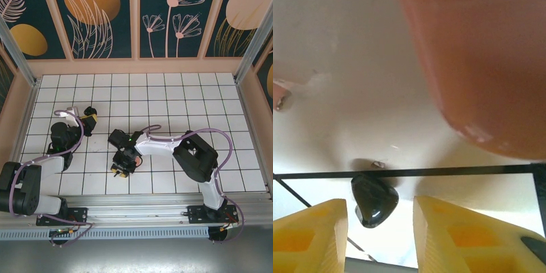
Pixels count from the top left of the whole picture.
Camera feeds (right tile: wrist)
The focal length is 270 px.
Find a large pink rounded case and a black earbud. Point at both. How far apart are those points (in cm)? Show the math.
Large pink rounded case: pixel (496, 48), depth ≈ 4.6 cm
Black earbud: pixel (374, 199), depth ≈ 8.7 cm
Difference in the image plane ≈ 4.5 cm
Depth difference = 8.7 - 4.6 = 4.1 cm
Distance = sqrt(difference in the image plane^2 + depth difference^2) = sqrt(4.5^2 + 4.1^2) = 6.1 cm
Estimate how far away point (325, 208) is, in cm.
8.1
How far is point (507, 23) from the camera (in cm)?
4.3
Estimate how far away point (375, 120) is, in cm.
7.1
